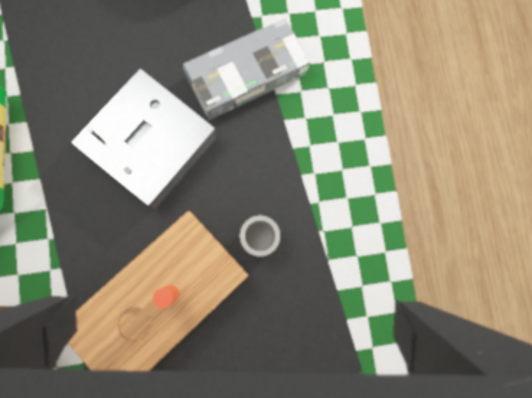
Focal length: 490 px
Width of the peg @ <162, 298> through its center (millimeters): 14 mm
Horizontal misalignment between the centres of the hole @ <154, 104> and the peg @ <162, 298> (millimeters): 151 mm
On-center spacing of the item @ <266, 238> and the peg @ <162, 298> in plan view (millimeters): 81 mm
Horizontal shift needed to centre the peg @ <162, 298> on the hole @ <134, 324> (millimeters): 33 mm
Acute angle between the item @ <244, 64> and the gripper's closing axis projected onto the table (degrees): 28°
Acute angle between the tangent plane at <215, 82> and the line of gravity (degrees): 90°
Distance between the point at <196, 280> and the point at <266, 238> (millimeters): 70 mm
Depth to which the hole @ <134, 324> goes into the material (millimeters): 4 mm
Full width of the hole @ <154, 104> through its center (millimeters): 9 mm
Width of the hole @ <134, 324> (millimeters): 25 mm
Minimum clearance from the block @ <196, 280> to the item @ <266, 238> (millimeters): 12 mm
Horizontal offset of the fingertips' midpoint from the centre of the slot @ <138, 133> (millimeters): 139 mm
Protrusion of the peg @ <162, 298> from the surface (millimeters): 42 mm
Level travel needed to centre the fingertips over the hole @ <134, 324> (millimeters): 80 mm
